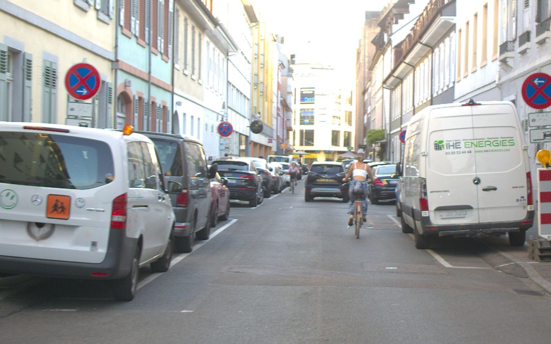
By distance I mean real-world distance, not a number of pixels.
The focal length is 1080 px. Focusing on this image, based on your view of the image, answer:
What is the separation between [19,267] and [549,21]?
2088 cm

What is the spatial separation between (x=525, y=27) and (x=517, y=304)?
69.2 ft

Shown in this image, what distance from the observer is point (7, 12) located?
63.2 feet

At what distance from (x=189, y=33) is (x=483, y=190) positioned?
26.7m

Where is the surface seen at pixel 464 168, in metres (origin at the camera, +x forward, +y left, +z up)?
(18.41, -3.21, 0.06)

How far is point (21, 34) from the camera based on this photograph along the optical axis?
20108 mm

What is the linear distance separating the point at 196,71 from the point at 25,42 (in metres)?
25.6

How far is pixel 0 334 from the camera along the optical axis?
9.82 m

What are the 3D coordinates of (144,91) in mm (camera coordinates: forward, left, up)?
(33323, 4019, 2460)

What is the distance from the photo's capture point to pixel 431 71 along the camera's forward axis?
6510 cm

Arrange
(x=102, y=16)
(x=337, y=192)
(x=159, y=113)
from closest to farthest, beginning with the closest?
(x=102, y=16) → (x=159, y=113) → (x=337, y=192)

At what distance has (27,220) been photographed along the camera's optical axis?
11.1 metres

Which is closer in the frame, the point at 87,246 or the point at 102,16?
the point at 87,246

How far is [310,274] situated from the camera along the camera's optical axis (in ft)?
51.1

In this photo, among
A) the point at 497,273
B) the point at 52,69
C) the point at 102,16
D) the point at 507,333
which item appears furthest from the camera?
the point at 102,16

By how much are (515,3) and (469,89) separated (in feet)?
40.0

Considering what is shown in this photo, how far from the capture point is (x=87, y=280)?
10973mm

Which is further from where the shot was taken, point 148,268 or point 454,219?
point 454,219

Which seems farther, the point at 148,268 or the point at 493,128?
the point at 493,128

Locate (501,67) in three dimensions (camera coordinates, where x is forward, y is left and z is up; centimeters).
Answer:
(3758, -783, 360)

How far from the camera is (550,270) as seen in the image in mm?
16172

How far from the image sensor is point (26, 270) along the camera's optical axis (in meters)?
11.0

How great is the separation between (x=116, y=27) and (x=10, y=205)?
18327mm
